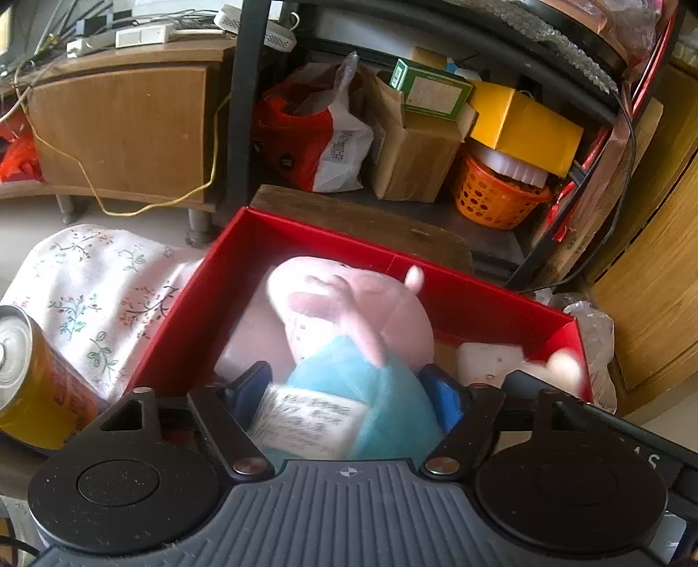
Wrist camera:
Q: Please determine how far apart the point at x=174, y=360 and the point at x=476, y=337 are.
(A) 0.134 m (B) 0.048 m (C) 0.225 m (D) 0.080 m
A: (C)
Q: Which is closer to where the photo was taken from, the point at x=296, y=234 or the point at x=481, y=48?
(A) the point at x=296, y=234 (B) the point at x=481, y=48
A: (A)
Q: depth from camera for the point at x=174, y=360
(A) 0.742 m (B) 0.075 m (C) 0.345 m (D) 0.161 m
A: (D)
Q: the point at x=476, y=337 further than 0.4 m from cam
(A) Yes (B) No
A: (B)
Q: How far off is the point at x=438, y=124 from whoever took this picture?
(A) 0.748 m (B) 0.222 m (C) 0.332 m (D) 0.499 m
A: (D)
